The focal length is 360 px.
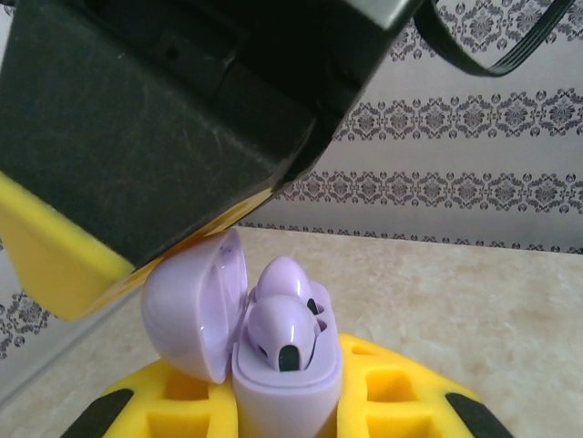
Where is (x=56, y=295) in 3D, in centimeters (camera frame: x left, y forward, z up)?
(4.9, 7.5, -1.6)

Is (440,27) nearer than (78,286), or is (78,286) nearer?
(78,286)

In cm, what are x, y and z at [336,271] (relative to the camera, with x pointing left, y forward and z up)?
(-8.6, 60.6, -8.3)

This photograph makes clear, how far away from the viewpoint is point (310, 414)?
0.059 metres

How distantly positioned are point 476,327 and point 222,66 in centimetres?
49.1

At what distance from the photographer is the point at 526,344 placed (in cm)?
41.7

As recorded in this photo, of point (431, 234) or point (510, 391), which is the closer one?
point (510, 391)

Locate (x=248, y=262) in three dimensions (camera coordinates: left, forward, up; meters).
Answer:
(0.069, 0.670, -0.075)

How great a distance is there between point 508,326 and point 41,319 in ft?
2.100

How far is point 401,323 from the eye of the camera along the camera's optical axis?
478mm

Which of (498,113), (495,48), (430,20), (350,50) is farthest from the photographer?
(498,113)

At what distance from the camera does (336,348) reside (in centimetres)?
6.7

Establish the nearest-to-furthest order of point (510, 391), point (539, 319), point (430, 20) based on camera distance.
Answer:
1. point (430, 20)
2. point (510, 391)
3. point (539, 319)

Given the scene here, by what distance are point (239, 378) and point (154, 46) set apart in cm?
6.1

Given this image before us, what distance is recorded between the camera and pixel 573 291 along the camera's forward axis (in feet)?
1.579

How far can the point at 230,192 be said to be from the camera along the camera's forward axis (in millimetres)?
60

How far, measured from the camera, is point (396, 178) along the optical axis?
0.685 metres

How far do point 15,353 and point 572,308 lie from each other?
0.743 meters

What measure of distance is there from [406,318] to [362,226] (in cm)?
30.4

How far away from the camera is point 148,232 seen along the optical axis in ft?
0.198

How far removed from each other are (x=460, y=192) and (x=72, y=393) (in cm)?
67.7

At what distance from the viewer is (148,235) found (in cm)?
6.0

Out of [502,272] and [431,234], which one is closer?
[502,272]
